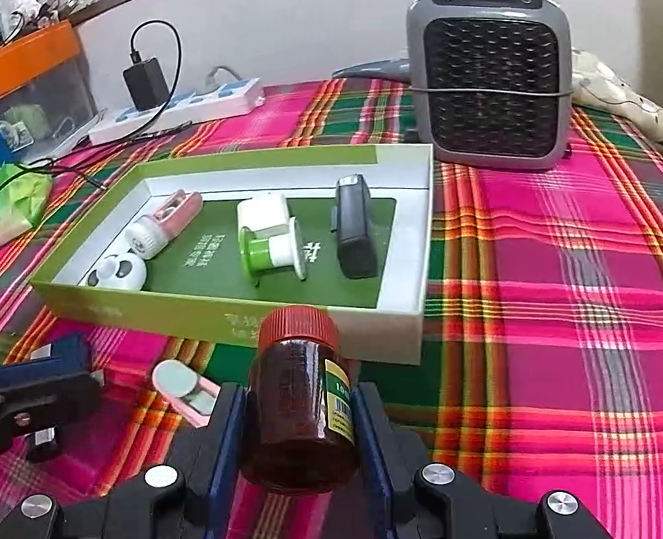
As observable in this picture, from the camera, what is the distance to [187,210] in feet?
0.958

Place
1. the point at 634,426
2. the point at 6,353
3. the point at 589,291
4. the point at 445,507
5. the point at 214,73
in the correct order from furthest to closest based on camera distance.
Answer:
the point at 214,73 > the point at 6,353 > the point at 589,291 > the point at 634,426 > the point at 445,507

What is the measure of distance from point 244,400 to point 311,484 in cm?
3.0

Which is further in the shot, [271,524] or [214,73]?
[214,73]

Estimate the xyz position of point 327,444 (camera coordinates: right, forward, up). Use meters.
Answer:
(0.000, 0.095, -0.042)

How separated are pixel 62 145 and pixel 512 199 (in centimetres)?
69.6

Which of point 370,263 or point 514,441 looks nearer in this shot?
point 514,441

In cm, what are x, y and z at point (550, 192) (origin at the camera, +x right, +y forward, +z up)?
(15.8, 26.8, 5.6)

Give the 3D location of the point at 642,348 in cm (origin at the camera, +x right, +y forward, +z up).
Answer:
(15.5, 16.3, -3.6)

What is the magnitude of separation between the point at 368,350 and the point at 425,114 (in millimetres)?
187

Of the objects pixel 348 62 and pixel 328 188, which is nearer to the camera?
pixel 328 188

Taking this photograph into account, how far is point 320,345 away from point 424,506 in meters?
0.060

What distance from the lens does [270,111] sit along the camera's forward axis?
466mm

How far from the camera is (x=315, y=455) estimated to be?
0.317ft

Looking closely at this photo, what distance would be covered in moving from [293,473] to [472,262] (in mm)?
163

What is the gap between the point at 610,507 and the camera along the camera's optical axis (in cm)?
11.4

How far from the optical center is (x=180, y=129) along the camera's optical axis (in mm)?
471

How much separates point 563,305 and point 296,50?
0.592 m

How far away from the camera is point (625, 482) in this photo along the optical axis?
0.392 ft

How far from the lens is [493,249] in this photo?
0.756 feet

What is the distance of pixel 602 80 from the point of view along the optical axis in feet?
1.181

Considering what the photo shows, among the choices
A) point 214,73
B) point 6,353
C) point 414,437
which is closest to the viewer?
point 414,437

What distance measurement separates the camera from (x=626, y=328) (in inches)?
6.82
